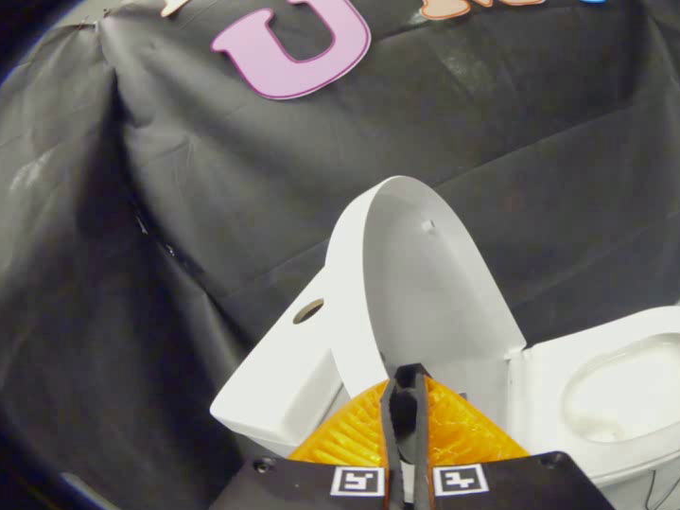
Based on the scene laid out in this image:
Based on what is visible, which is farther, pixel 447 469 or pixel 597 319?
pixel 597 319

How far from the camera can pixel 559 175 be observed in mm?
516

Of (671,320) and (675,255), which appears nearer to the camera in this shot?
(671,320)

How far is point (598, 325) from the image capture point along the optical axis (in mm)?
612

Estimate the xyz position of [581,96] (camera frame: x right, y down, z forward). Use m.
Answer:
(0.491, -0.413, 0.435)

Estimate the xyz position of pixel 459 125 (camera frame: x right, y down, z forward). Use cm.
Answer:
(21.4, -29.1, 51.7)

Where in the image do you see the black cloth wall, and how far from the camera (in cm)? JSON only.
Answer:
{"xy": [179, 173], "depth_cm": 61.1}

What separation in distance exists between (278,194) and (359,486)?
60.4cm

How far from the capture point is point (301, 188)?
0.60 meters

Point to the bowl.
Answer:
[637,387]

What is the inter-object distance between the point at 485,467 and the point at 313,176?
0.59 metres

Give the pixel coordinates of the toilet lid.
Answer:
(415, 288)

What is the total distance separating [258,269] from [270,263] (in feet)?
0.11

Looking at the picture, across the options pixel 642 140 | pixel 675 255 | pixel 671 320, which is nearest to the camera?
pixel 671 320

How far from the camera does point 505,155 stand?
1.716 feet

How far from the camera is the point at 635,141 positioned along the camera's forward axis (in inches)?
17.36

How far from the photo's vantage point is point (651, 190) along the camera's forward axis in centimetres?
46.9

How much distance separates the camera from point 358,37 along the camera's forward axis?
45.1 cm

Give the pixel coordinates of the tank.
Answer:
[279,378]

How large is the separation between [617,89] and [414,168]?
0.57 metres

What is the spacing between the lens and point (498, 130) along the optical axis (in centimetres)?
50.6
